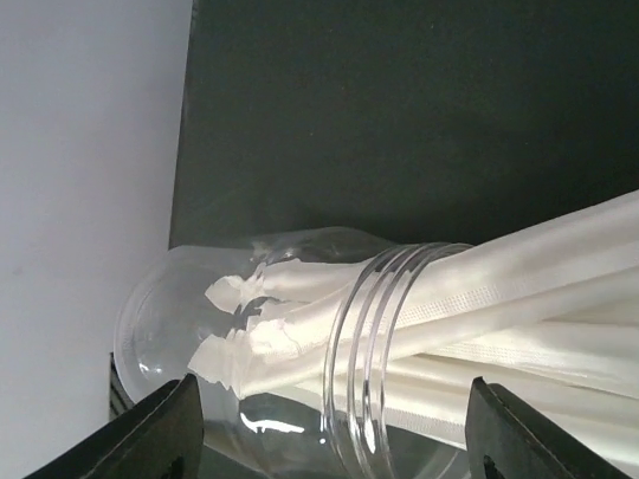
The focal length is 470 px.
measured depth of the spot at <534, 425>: 2.8 in
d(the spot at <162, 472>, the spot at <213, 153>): 6.8 in
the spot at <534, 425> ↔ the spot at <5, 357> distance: 14.7 in
